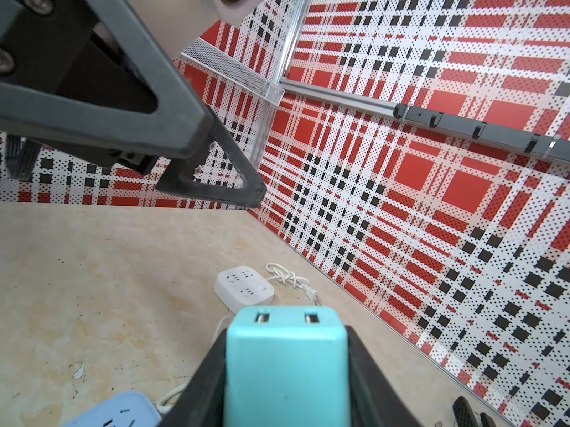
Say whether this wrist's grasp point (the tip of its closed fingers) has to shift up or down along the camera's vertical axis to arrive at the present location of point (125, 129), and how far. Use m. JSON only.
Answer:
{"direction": "up", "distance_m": 0.073}

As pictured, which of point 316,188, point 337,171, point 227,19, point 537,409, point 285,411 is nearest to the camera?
point 285,411

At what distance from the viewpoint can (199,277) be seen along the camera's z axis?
19.08 inches

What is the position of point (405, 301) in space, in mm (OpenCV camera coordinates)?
(308, 210, 621)

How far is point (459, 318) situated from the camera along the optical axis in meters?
0.548

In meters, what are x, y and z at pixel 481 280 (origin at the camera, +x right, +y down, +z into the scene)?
(0.422, 0.134, 0.519)

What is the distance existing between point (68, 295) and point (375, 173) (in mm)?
675

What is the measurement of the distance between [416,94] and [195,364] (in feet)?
2.256

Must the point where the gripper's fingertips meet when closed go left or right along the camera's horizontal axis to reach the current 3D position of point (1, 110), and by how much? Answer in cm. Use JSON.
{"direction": "left", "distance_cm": 8.2}

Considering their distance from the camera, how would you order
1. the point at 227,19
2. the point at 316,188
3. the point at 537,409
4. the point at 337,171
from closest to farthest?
the point at 227,19, the point at 537,409, the point at 337,171, the point at 316,188

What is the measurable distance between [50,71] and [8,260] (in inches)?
17.53

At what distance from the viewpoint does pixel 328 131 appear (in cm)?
74.2

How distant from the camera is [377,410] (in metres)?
0.062

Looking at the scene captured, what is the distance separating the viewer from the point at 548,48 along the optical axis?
1.435ft

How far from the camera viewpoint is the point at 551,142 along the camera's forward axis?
41.2 cm

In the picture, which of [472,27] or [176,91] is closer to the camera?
[176,91]

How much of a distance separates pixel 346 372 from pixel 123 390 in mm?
309

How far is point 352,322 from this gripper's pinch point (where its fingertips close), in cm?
50.5

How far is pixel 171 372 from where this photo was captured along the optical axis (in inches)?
11.96

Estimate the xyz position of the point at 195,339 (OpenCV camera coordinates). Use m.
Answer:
(-0.132, 0.175, 0.357)

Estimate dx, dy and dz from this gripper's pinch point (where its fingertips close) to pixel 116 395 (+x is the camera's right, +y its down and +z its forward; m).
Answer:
(-0.181, 0.136, 0.166)

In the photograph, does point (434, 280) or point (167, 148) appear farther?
point (434, 280)

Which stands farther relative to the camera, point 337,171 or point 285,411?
point 337,171

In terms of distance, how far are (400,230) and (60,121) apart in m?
0.666

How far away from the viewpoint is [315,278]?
66.0cm

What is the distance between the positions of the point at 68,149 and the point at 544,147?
637mm

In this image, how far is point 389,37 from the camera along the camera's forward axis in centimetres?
61.6
